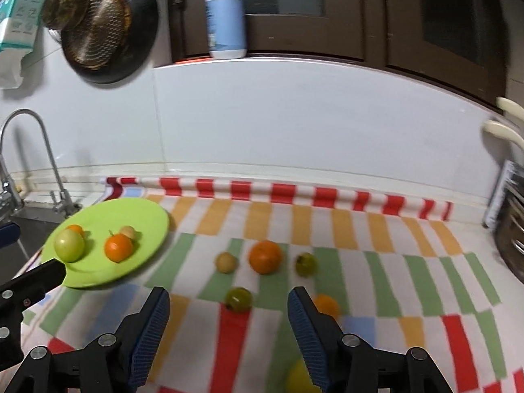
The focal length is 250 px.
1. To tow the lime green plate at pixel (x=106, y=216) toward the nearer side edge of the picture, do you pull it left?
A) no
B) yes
B
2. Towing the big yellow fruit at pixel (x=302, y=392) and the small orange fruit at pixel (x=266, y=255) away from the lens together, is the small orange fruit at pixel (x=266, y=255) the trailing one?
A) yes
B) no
B
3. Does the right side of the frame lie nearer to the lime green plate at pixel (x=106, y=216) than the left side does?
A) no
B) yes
A
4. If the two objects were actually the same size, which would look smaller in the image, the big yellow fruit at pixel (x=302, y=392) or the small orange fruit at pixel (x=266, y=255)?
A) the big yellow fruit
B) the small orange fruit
B
